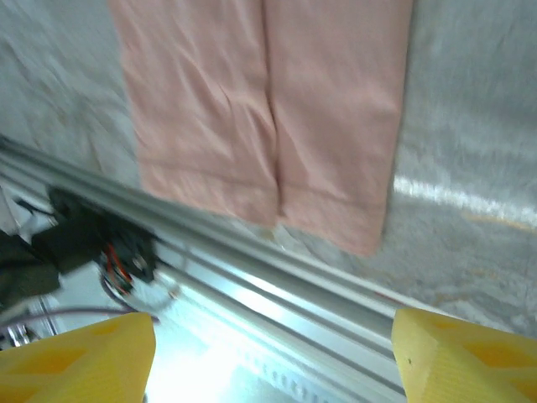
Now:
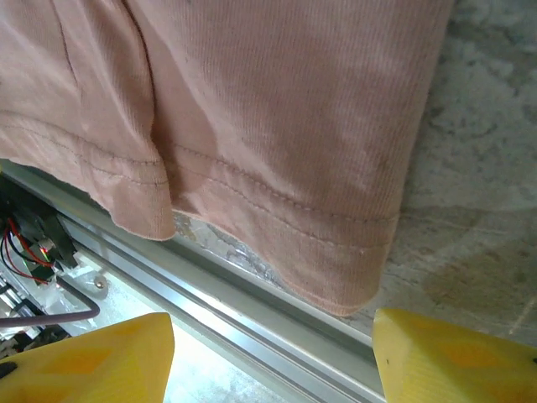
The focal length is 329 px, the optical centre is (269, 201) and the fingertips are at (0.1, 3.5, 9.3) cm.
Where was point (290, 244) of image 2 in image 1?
[342, 222]
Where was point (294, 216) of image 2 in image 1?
[344, 207]
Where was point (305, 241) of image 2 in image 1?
[349, 218]
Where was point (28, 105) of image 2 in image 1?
[191, 163]
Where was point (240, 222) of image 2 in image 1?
[313, 217]
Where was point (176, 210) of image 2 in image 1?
[277, 216]
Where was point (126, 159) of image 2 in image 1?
[259, 188]
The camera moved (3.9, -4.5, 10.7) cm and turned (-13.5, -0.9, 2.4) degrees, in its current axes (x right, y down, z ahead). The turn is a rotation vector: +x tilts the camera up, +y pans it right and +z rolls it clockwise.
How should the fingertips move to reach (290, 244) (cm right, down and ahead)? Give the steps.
Same point in image 1: (342, 222)
Lens distortion: small
Corrected for the turn = (342, 222) rotated by (13.5, 0.9, -2.4) degrees = (348, 141)
Shift in y = 141 - 244 = -103 px
Pixels from centre = 141 - 201 = -60 px
Depth = (focal length * move down - pixels from centre * move ahead) / shift = (329 * (-4.5) - (-60) * 10.7) / (-103) = (-1480.5 - (-642)) / (-103) = -838.5 / (-103) = 8.1 cm
Right of the camera = (x - centre x) * depth / focal length = (290 - 269) * 8.1 / 329 = 0.5 cm
Down from the camera = (y - centre y) * depth / focal length = (244 - 201) * 8.1 / 329 = 1.1 cm
From the fingertips = (right, down, depth) - fingertips = (0.5, 1.1, 8.1) - (0.1, 3.5, 9.3) = (0.4, -2.4, -1.2) cm
Is that point where the fingertips would close? no
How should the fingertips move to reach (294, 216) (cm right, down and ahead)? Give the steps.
Same point in image 1: (344, 207)
Lens distortion: small
Corrected for the turn = (344, 207) rotated by (13.5, 0.9, -2.4) degrees = (350, 125)
Shift in y = 125 - 216 = -91 px
Pixels from centre = 125 - 201 = -76 px
Depth = (focal length * move down - pixels from centre * move ahead) / shift = (329 * (-4.5) - (-76) * 10.7) / (-91) = (-1480.5 - (-813.2)) / (-91) = -667.3 / (-91) = 7.3 cm
Right of the camera = (x - centre x) * depth / focal length = (294 - 269) * 7.3 / 329 = 0.6 cm
Down from the camera = (y - centre y) * depth / focal length = (216 - 201) * 7.3 / 329 = 0.3 cm
From the fingertips = (right, down, depth) - fingertips = (0.6, 0.3, 7.3) - (0.1, 3.5, 9.3) = (0.5, -3.2, -2.0) cm
Is that point where the fingertips would close? no
